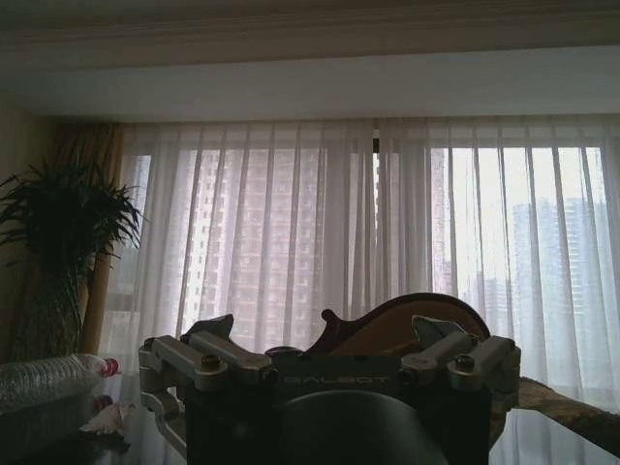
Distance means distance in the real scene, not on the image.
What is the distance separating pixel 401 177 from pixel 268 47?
1237mm

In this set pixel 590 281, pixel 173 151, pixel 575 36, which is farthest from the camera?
pixel 173 151

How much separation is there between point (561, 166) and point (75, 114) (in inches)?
134.47

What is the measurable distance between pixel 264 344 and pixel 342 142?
1503 millimetres

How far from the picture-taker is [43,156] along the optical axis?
2.792 metres

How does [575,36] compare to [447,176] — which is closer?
[575,36]

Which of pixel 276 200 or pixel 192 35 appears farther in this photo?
pixel 276 200

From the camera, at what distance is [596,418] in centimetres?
91.5

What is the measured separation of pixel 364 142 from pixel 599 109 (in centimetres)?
144.2

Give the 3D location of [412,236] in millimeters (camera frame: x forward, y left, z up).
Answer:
(2552, -711, -11)

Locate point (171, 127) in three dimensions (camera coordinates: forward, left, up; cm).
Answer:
(291.3, 103.6, 83.2)

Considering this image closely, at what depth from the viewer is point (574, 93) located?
213.3 cm

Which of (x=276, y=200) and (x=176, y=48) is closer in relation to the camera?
(x=176, y=48)

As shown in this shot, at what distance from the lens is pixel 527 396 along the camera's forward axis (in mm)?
1234

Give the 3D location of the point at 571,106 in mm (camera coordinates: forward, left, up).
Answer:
(2287, -1607, 785)

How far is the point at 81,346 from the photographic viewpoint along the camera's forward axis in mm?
2637

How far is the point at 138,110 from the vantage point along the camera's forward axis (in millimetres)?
2645

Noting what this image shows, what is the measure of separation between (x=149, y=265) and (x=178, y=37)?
154.8 centimetres

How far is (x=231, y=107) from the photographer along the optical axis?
2.531 meters

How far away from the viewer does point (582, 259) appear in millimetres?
2360

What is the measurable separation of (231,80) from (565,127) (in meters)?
2.226

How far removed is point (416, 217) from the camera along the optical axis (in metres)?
2.577

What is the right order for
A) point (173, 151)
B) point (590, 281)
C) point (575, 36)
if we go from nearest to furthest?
point (575, 36)
point (590, 281)
point (173, 151)
